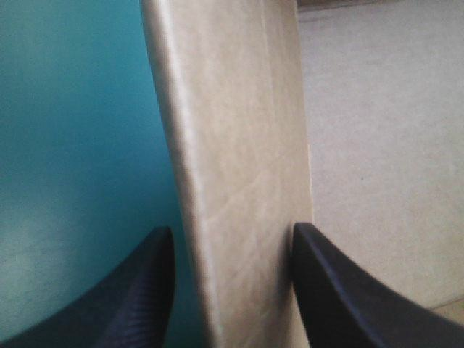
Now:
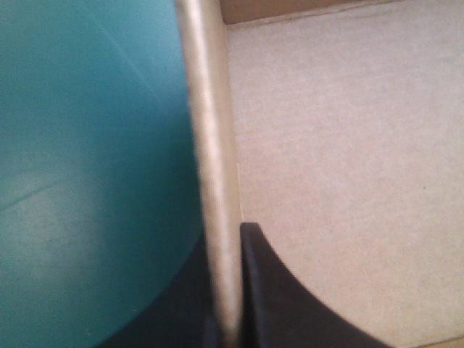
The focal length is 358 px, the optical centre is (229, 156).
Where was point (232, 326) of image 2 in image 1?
moved
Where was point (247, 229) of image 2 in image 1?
on the gripper
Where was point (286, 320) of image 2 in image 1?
on the gripper
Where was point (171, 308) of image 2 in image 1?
on the gripper
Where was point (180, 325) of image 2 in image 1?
on the gripper
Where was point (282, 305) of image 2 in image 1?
on the gripper
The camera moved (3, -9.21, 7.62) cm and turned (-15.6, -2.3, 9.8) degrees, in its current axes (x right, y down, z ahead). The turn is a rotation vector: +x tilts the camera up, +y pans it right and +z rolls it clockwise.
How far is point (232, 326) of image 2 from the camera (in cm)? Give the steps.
Same point in image 1: it moved, so can't triangulate
Estimated depth ≈ 7.9 cm
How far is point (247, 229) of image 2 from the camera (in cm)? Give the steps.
Same point in image 1: it moves with the camera, so can't triangulate
Estimated depth ≈ 11.1 cm
